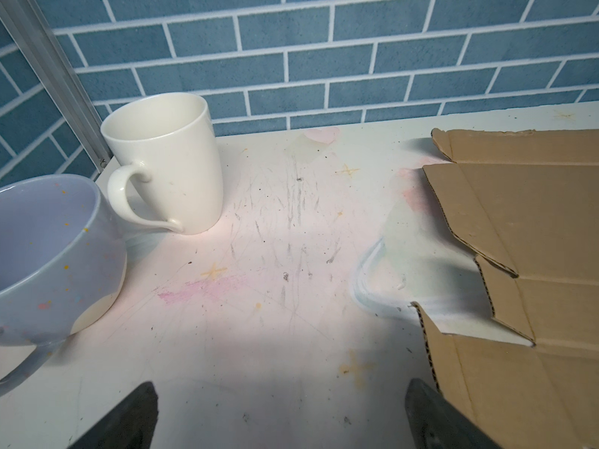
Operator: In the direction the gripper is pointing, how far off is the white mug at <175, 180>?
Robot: The white mug at <175, 180>: 14.0 cm.
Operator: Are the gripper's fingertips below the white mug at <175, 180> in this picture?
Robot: Yes.
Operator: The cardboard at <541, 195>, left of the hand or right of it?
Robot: For the cardboard at <541, 195>, it's right.
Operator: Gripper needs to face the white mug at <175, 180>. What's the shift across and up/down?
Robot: Move 8.0 cm left and 4.1 cm up.
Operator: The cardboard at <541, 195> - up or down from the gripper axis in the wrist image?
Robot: Move up in the image.
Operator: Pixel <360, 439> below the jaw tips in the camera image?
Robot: Yes.
